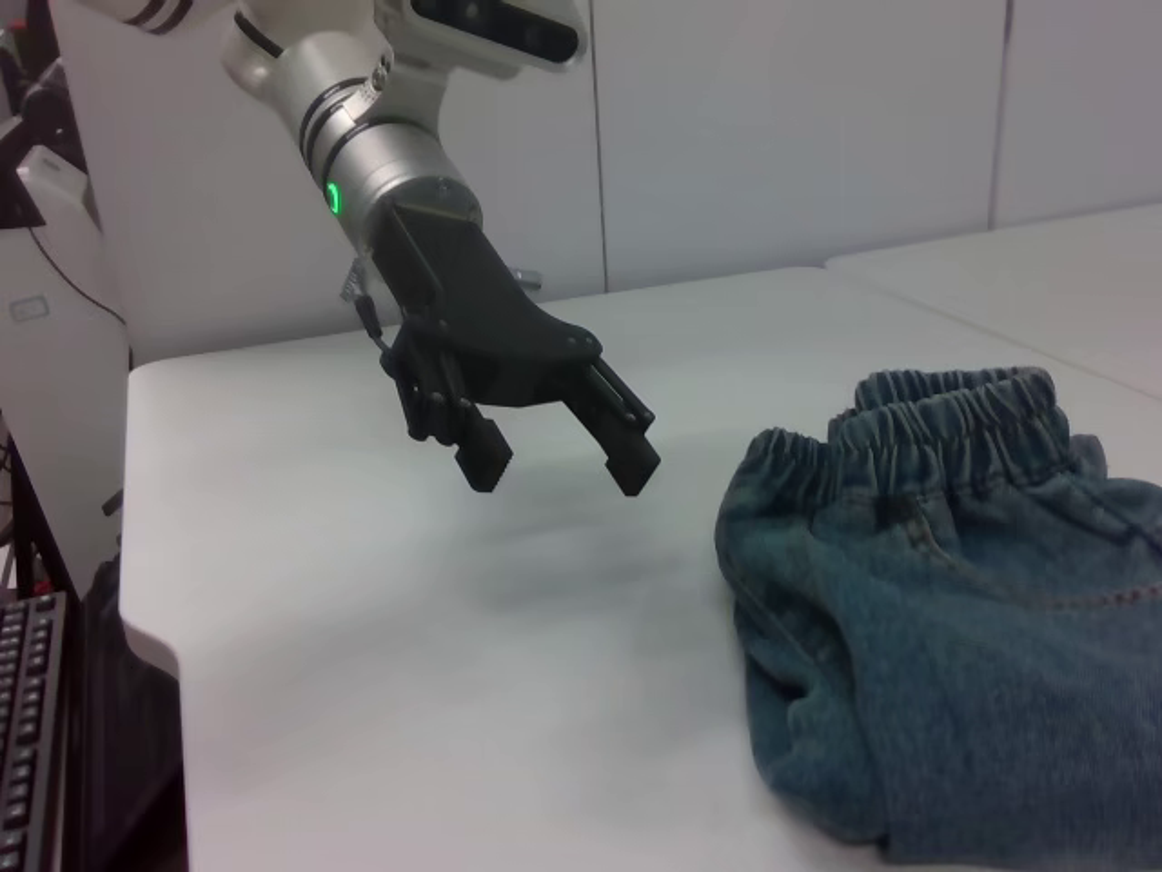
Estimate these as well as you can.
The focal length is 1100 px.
<question>I'd like to know the distance between the waistband @ (921, 435) and the keyboard @ (33, 622). Reply in plain English.</question>
<answer>The estimated distance from the keyboard @ (33, 622) to the waistband @ (921, 435) is 28.6 inches.</answer>
<question>Tell me if the waistband would slide into a 1.1 inches opening without touching the sides.</question>
<answer>nope</answer>
<question>Need the waistband's length. Reply in plain English.</question>
<answer>Based on the photo, the length of the waistband is estimated at 5.2 inches.</answer>
<question>What's the depth of the waistband in this frame? Reply in plain English.</question>
<answer>Measured from the camera, the waistband is 18.0 inches away.</answer>
